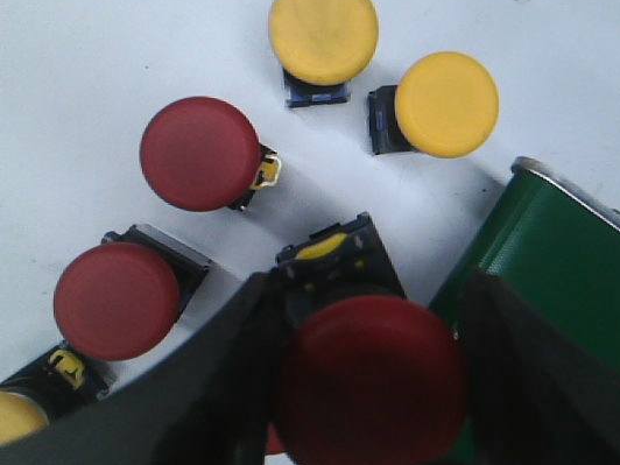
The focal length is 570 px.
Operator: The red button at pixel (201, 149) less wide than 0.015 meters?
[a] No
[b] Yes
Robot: a
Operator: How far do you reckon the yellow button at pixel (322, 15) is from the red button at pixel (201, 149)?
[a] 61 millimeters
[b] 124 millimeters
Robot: a
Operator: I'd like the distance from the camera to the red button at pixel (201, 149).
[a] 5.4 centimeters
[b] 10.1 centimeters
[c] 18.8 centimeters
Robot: c
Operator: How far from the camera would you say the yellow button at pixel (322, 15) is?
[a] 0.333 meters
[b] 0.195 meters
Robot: b
